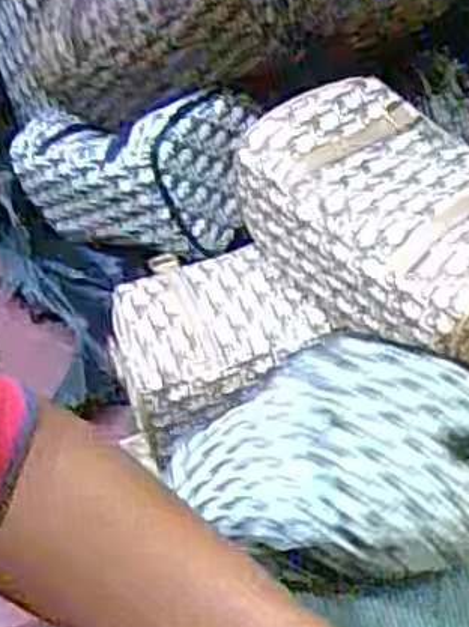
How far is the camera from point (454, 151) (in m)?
0.749

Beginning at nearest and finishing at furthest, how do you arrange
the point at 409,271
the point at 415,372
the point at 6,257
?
the point at 415,372
the point at 409,271
the point at 6,257

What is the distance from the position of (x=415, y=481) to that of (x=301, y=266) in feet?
0.897

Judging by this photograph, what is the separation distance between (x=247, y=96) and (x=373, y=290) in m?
0.257

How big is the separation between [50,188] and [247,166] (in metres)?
0.250

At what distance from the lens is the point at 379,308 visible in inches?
26.51

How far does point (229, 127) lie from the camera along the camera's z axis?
32.95 inches

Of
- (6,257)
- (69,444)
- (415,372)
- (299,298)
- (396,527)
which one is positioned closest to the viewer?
(69,444)

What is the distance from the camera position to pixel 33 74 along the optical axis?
0.983 metres

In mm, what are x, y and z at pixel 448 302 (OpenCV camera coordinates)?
(141, -7, 629)

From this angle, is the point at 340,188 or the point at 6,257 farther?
the point at 6,257

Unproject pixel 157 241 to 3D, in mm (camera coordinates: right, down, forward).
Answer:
(-67, -63, 868)

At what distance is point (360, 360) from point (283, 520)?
0.098 meters

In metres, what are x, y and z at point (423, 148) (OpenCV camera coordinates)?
(0.145, -0.127, 0.743)

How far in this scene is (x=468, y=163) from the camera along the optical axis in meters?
0.739

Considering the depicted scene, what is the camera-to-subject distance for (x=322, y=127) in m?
0.749

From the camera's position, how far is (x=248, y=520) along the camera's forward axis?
533mm

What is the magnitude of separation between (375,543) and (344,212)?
0.909 ft

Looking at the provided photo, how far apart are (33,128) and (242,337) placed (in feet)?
1.164

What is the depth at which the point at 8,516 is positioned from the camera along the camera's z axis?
43.0cm

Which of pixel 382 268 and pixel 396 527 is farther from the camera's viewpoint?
pixel 382 268

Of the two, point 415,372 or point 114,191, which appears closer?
point 415,372

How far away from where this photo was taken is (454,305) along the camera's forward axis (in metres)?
0.625
